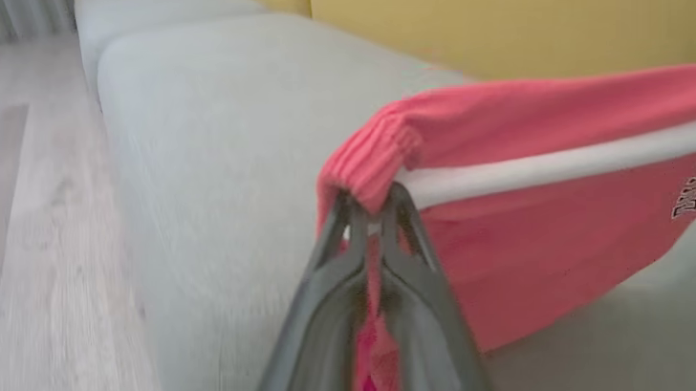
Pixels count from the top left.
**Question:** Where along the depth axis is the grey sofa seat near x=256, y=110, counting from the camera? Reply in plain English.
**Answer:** From where the picture was taken, the grey sofa seat near x=256, y=110 is about 0.640 m away.

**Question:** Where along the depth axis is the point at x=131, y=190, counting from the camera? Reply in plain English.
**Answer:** From where the picture was taken, the point at x=131, y=190 is about 0.597 m away.

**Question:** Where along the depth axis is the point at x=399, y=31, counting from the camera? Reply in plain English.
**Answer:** From where the picture was taken, the point at x=399, y=31 is about 1.005 m away.

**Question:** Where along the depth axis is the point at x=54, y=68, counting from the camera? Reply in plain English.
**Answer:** From where the picture was taken, the point at x=54, y=68 is about 2.150 m away.

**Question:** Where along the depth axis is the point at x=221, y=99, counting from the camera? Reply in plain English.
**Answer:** From where the picture was taken, the point at x=221, y=99 is about 0.685 m away.

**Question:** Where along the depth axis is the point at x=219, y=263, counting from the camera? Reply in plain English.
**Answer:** From where the picture was taken, the point at x=219, y=263 is about 0.420 m away.

